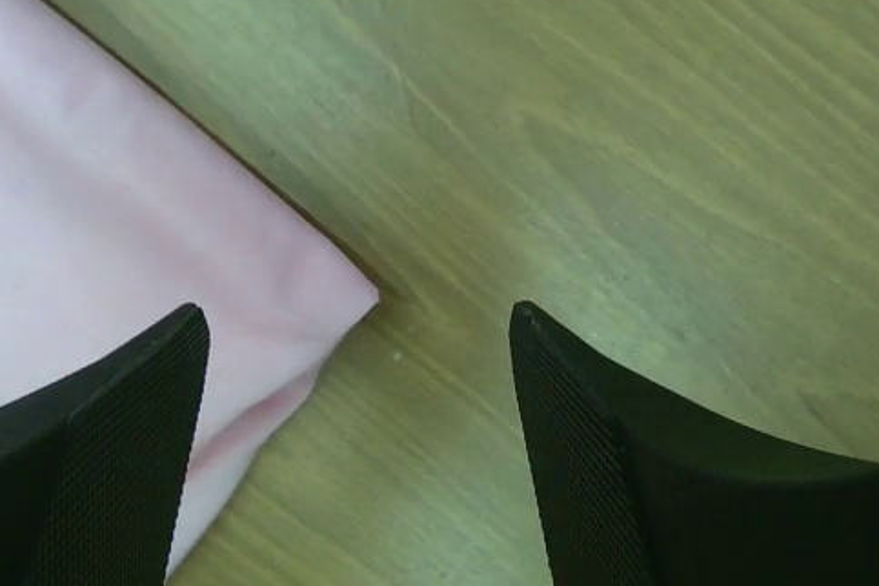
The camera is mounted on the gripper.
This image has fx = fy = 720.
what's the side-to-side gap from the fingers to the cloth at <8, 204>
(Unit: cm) left: 11.7cm
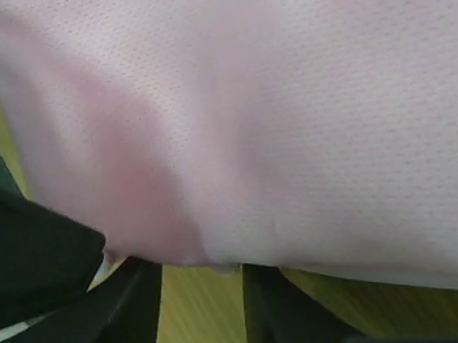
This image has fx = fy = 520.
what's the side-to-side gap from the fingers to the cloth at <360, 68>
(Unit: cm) right: 2.8cm
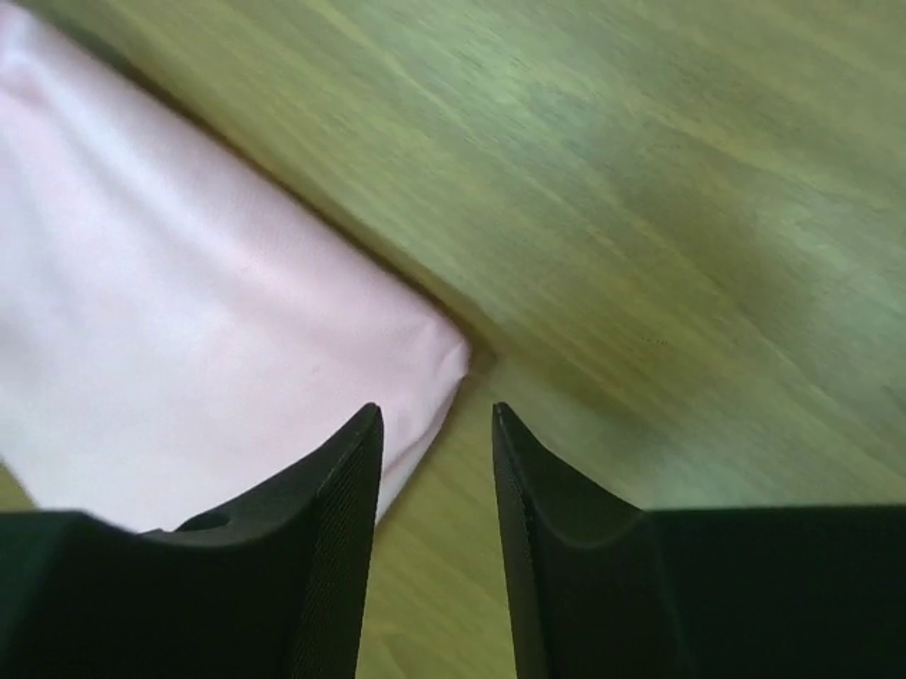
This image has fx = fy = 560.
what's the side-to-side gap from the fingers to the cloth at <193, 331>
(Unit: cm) left: 8.9cm
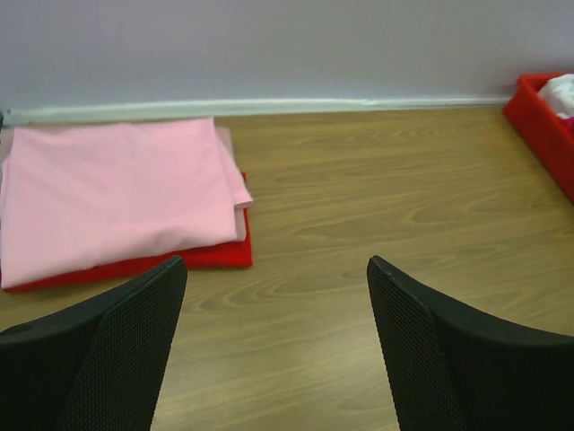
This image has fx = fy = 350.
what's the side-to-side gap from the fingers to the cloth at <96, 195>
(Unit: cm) left: 22.5cm
